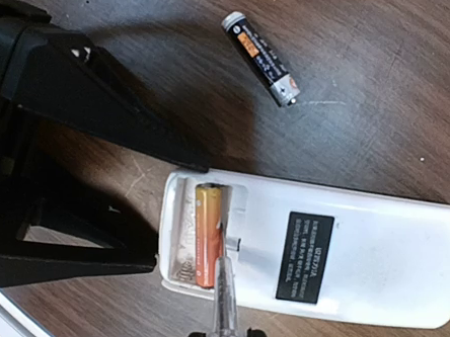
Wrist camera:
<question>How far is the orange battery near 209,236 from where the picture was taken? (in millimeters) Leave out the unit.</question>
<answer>132</answer>
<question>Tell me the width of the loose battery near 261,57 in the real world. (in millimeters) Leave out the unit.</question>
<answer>11</answer>
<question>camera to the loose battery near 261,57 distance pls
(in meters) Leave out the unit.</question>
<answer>0.127</answer>
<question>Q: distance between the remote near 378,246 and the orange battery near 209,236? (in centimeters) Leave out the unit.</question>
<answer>6.6</answer>
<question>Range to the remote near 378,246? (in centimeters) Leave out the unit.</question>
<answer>12.1</answer>
